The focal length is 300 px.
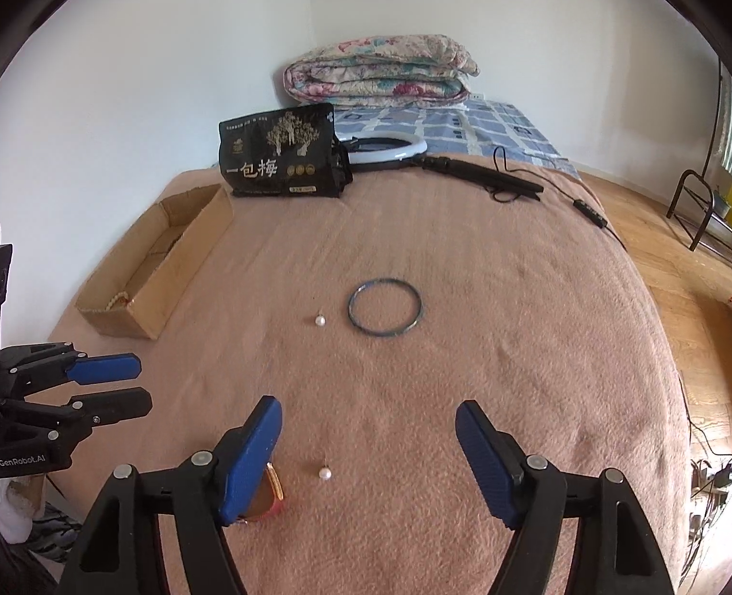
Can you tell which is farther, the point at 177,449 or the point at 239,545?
the point at 177,449

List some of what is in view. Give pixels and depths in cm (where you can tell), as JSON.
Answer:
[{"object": "ring light", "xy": [392, 148]}, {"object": "thin dark bangle", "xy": [384, 304]}, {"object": "pink blanket", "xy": [507, 300], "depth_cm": 26.9}, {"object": "pearl earring", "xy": [324, 472], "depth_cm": 17.7}]

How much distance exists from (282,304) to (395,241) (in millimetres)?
150

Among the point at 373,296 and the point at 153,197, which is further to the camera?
the point at 153,197

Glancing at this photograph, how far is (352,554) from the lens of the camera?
138 mm

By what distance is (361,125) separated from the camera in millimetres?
790

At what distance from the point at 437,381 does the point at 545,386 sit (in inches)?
3.71

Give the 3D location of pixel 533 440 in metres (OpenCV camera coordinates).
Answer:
(0.126, 0.104, 0.176)

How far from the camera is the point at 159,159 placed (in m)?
0.571

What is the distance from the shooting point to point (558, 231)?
1.134 ft

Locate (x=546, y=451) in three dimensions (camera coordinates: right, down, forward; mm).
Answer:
(135, 112, 168)

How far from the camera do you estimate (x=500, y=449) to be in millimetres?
85

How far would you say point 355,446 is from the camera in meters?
0.193

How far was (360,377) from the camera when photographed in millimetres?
231

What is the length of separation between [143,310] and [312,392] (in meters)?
0.212

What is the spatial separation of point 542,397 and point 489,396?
48mm

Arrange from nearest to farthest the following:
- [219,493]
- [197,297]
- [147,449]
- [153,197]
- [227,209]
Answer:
1. [219,493]
2. [147,449]
3. [197,297]
4. [227,209]
5. [153,197]

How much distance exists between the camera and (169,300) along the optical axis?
0.980 feet
